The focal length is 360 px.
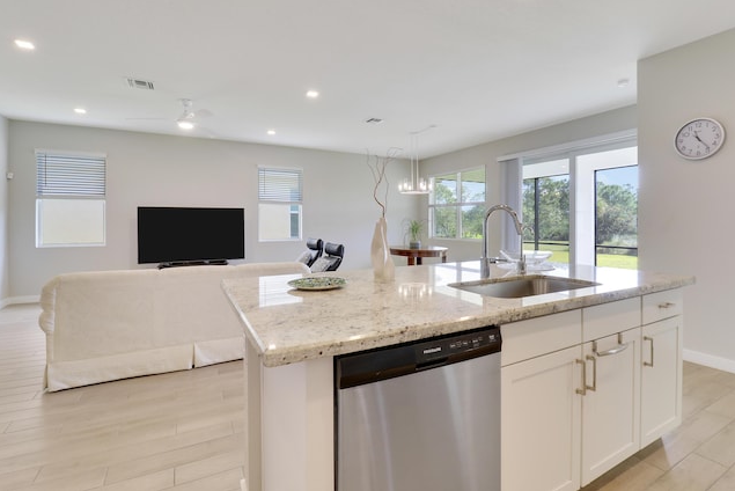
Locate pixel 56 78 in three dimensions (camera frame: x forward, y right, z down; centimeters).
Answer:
(355, -308, -165)

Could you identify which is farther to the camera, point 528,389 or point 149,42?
point 149,42

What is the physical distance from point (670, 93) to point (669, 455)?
2871mm

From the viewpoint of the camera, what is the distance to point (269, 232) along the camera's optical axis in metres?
6.64

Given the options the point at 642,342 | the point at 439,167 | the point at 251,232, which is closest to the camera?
the point at 642,342

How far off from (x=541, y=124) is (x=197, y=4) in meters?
4.64

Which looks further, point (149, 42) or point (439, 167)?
point (439, 167)

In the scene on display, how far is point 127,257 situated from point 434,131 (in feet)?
17.0

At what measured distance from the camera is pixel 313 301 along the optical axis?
1299mm

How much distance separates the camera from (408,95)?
4.07 m

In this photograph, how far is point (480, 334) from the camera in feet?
3.56

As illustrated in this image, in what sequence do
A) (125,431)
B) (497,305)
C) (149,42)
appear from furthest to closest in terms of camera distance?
(149,42)
(125,431)
(497,305)

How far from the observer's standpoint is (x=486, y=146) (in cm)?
640

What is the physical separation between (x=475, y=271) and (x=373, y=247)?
68cm

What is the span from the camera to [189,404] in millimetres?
2326

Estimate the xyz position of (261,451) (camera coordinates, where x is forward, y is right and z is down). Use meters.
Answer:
(1.34, -0.40, 0.77)

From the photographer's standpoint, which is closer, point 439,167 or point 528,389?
point 528,389

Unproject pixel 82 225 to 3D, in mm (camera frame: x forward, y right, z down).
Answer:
(5406, -4281, -304)

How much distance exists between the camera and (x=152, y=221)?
220 inches

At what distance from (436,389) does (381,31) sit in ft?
8.82

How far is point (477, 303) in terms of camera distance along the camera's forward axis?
4.02ft

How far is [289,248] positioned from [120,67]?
3898 mm

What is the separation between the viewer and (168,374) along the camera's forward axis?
2799 mm
